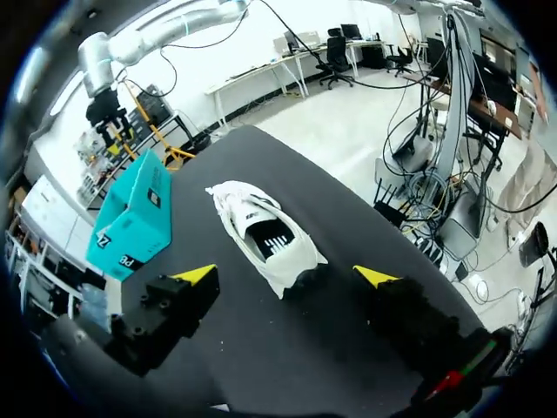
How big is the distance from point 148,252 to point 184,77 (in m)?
2.899

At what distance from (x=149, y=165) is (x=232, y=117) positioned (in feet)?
9.401

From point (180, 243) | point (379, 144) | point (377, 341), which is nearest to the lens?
point (377, 341)

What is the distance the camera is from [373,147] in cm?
148.9

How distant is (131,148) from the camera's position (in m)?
1.936

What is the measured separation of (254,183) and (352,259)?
0.290 meters

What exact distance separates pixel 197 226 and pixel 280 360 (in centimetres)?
34.7

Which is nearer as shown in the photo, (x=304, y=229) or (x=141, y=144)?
(x=304, y=229)

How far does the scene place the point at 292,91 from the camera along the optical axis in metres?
2.948

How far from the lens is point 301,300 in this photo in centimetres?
24.7

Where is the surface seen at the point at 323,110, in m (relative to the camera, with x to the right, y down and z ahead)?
(0.546, -1.271, 2.192)

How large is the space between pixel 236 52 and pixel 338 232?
10.661 ft

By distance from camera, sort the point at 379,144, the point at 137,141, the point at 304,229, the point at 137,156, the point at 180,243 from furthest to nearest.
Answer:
the point at 137,156
the point at 137,141
the point at 379,144
the point at 180,243
the point at 304,229

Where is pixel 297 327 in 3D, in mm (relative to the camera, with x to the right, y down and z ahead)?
(21, 177, 221)

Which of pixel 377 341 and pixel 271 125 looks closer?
pixel 377 341

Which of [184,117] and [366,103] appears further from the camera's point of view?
[184,117]

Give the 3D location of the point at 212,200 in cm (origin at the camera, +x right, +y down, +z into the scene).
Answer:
(-18.3, -1.1, 45.7)

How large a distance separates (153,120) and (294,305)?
9.281 ft

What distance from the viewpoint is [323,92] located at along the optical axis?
8.464 ft

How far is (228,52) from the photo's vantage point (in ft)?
6.874

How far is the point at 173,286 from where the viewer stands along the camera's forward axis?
6.6cm

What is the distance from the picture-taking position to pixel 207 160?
61.4 centimetres

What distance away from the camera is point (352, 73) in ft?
9.569
